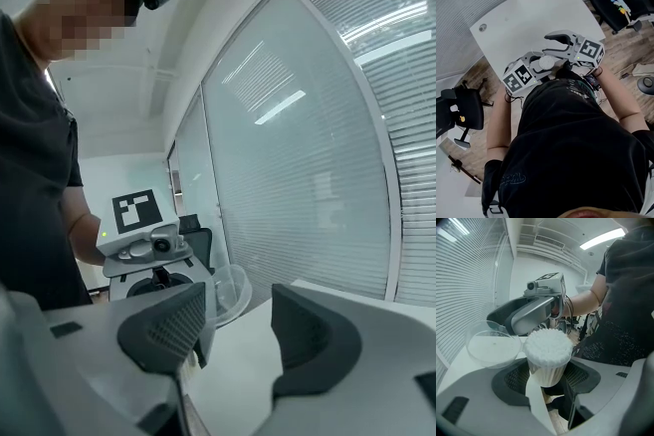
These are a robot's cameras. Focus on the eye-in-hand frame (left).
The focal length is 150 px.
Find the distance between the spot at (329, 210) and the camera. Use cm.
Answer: About 46.3 cm
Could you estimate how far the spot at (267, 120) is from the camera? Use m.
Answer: About 0.627 m
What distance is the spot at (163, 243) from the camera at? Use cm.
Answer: About 16.0 cm
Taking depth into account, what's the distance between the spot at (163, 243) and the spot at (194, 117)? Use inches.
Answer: About 65.7 in
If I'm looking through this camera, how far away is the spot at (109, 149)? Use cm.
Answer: About 251.3 cm
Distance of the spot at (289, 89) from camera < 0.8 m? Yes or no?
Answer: Yes
